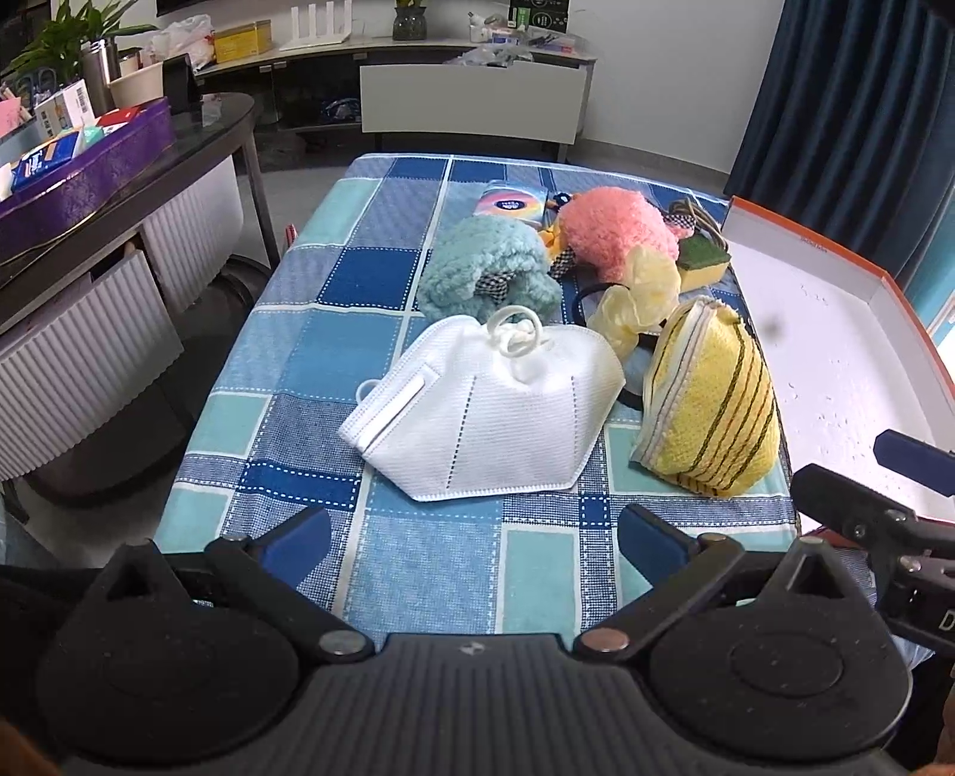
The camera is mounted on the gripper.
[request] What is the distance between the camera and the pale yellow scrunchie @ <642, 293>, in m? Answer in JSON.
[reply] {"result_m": 0.204}
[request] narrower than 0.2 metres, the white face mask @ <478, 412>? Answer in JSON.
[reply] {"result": true}
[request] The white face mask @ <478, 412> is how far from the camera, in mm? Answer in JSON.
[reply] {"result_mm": 182}
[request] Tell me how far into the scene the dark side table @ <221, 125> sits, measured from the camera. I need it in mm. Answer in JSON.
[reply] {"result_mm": 412}
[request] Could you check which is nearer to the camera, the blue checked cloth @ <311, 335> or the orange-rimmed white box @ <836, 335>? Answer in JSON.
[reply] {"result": "blue checked cloth"}
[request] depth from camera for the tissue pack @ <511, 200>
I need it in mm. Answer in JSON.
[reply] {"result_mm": 331}
